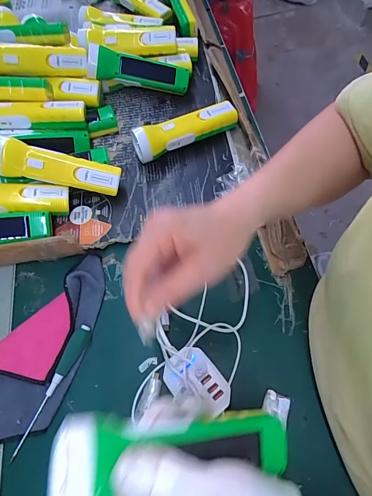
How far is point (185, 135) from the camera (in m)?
0.495
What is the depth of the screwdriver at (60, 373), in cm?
37.7
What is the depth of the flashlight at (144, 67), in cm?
55.9
